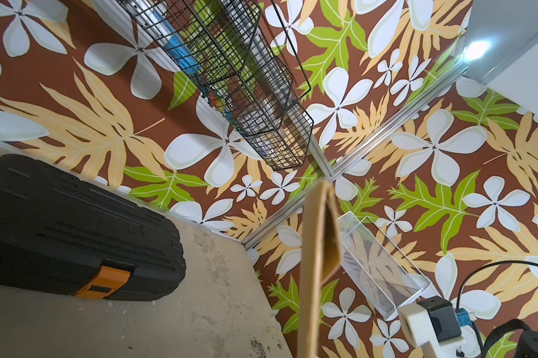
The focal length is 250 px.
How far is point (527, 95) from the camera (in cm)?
73.9
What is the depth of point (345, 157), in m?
0.868
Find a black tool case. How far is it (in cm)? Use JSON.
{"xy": [46, 234], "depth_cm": 26.4}
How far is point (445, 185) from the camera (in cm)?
73.5
